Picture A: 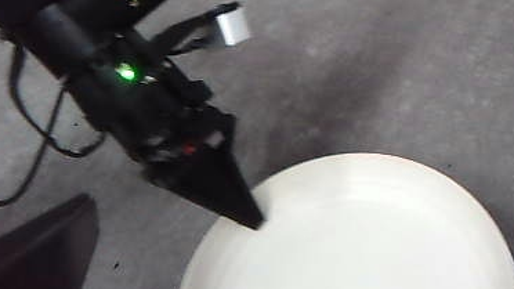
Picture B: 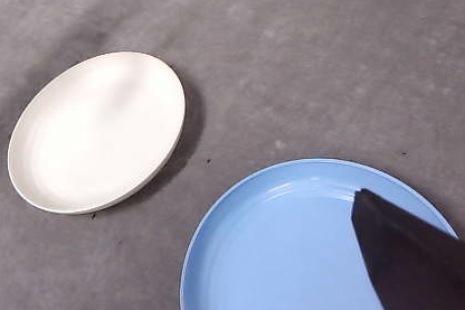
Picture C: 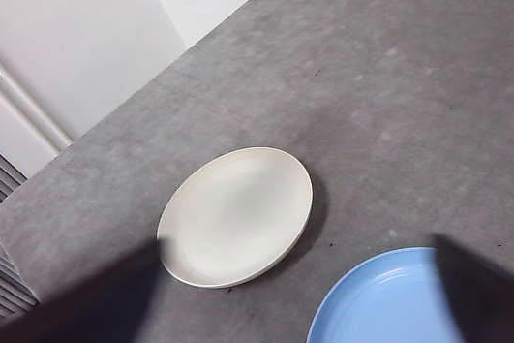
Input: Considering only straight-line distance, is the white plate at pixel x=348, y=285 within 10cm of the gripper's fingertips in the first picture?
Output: No
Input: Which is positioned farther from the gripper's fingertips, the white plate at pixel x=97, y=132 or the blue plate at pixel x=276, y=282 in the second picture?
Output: The white plate
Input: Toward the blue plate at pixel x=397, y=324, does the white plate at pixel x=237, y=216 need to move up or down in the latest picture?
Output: Down
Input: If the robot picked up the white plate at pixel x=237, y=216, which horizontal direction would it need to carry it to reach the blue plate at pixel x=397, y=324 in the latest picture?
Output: Right
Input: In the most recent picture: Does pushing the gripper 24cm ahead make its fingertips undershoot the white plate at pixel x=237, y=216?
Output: Yes
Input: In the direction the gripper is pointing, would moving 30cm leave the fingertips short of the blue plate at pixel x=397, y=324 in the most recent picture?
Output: No
